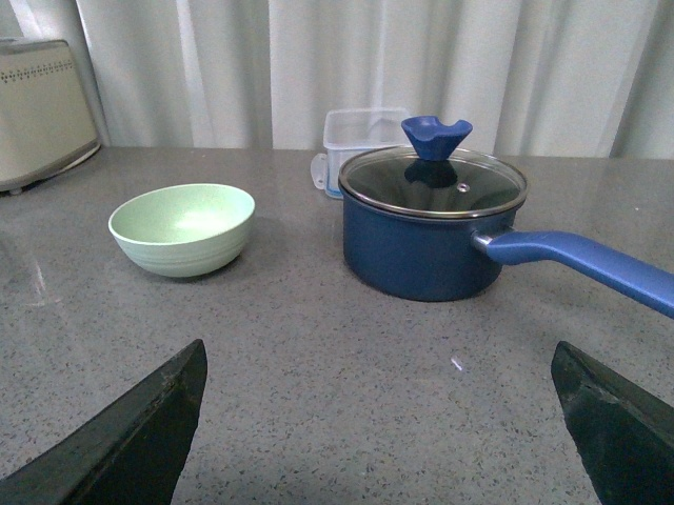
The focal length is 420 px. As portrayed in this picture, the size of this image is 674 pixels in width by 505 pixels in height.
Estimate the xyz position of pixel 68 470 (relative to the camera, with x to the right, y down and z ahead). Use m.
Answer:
(-0.039, 0.031, 0.061)

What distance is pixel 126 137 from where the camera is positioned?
29.83 inches

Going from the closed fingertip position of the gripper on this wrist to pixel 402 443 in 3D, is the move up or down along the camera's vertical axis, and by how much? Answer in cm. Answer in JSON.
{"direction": "down", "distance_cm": 8.6}

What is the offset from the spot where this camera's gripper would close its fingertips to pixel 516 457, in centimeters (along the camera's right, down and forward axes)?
(9.3, 9.0, 13.5)

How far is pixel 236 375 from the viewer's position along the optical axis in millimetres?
291

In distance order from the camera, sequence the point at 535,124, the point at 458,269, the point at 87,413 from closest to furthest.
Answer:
the point at 87,413 < the point at 458,269 < the point at 535,124

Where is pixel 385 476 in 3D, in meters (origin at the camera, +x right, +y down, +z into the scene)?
(0.026, 0.119, 0.226)

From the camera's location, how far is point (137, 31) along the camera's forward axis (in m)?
0.658

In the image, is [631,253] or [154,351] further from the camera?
[631,253]

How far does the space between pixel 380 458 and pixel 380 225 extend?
17.0 centimetres

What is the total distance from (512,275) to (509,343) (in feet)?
0.324

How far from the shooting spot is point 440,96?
701 millimetres

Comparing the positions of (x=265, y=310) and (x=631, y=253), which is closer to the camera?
(x=265, y=310)

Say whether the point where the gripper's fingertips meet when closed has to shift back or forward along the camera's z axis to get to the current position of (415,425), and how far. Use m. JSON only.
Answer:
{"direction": "forward", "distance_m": 0.154}

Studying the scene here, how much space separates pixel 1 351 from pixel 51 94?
468 millimetres

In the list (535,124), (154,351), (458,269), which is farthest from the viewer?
(535,124)

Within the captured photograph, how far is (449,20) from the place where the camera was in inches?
25.12

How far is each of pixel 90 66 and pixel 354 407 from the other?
0.722 m

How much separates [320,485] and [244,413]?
6.8 centimetres

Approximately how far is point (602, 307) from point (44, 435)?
420 mm

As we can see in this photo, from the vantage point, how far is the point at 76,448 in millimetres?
65

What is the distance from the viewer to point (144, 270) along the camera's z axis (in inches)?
16.00

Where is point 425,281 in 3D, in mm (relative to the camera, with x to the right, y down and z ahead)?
(73, 20, 345)

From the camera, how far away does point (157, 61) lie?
69.1 cm

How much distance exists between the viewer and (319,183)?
1.927 feet

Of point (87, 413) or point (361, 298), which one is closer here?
point (87, 413)

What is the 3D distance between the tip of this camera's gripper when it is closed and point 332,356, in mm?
211
